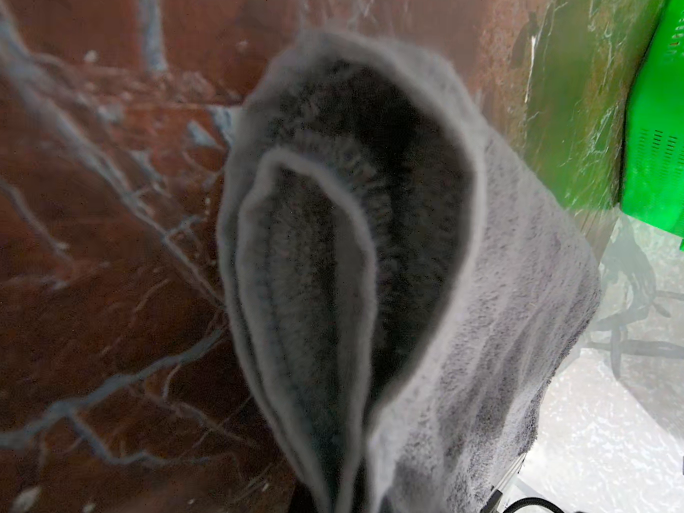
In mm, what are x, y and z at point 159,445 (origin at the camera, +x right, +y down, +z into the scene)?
(-44, 43, 80)

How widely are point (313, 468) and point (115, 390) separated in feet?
0.14

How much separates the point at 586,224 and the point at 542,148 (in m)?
0.25

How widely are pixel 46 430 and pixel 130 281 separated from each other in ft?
0.10

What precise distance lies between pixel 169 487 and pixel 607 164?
0.47 metres

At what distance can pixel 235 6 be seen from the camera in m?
0.06

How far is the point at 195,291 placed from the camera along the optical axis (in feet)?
0.25

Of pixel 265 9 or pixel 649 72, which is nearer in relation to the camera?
pixel 265 9

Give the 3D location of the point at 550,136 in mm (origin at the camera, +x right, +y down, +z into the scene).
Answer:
(130, -70, 212)

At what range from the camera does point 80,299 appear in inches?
2.36

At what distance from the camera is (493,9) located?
0.412 feet

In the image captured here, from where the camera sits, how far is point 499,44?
0.14 metres

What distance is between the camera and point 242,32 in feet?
0.22

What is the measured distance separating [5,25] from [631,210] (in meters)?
0.67

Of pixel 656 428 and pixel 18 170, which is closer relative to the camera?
pixel 18 170

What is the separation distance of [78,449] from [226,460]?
0.04 metres

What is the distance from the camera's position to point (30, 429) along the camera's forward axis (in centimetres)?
6.0

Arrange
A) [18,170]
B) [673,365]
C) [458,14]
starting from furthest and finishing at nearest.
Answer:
[673,365] → [458,14] → [18,170]

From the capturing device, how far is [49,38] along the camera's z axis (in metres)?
0.05

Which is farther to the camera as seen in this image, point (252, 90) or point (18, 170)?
point (252, 90)

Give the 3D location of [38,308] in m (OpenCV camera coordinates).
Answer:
(-0.051, 0.008, 0.056)

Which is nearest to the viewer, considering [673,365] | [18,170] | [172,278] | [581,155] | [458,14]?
[18,170]

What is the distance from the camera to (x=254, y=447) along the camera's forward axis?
10.3cm
